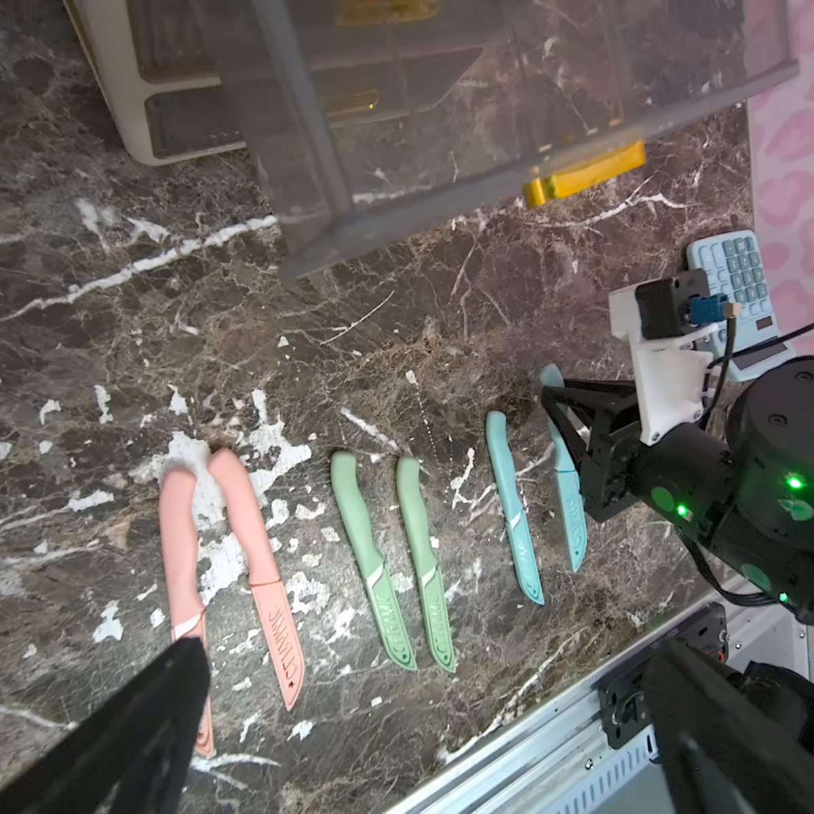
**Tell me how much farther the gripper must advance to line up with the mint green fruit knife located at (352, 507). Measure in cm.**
18.8 centimetres.

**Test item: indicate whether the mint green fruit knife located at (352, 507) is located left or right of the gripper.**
Left.

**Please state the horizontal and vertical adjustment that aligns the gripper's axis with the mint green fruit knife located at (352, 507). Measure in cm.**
5.0 centimetres left, then 11.1 centimetres down.

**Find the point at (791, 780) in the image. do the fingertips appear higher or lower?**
Higher.

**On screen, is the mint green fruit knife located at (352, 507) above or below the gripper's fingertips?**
Above.

